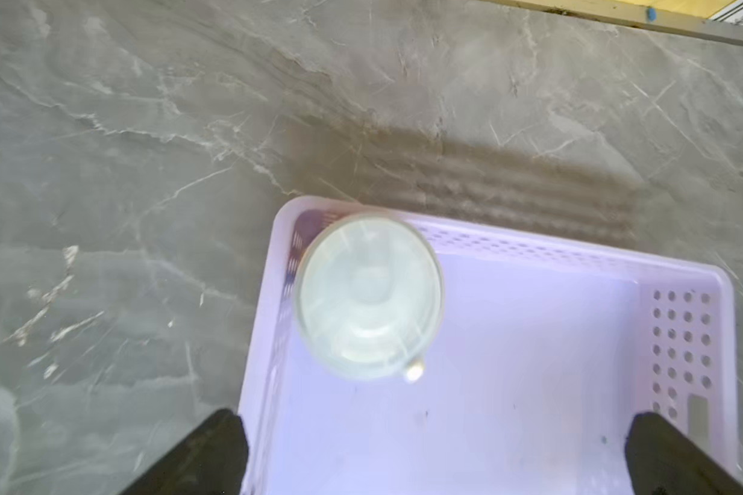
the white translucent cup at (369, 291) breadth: 64 mm
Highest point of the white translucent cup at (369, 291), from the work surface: 146 mm
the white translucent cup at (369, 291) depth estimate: 173 mm
